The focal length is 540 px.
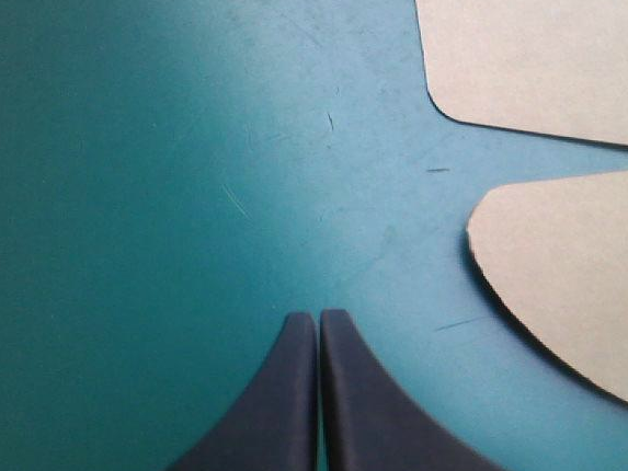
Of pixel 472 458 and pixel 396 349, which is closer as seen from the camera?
pixel 472 458

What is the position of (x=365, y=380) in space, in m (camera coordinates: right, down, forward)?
(0.008, 0.023, 0.087)

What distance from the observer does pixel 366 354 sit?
0.316 feet

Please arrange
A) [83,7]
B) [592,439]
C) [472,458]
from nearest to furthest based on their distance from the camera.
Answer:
1. [472,458]
2. [592,439]
3. [83,7]

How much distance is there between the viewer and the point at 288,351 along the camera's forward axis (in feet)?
0.32

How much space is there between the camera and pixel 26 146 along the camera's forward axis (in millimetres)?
240

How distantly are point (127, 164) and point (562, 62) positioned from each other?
0.610 feet

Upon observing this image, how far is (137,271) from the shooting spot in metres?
0.22

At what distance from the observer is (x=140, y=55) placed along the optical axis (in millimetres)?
245

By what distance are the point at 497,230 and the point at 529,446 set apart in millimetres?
75

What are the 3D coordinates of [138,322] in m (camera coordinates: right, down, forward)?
(-0.069, 0.034, 0.214)

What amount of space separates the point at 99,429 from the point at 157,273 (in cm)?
6.1

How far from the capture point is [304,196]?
0.719 ft

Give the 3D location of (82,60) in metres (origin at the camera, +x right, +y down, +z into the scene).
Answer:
(-0.107, -0.081, 0.248)

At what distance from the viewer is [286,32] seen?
240 mm

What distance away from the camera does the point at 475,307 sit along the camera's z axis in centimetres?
20.1

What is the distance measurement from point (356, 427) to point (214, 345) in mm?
142

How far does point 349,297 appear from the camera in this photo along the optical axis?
207mm

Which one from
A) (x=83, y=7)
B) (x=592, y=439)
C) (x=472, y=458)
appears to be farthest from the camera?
(x=83, y=7)

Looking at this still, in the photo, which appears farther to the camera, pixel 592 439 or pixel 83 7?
pixel 83 7

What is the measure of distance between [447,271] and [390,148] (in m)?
0.06

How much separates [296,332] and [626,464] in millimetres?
142

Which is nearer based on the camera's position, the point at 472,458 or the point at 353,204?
the point at 472,458
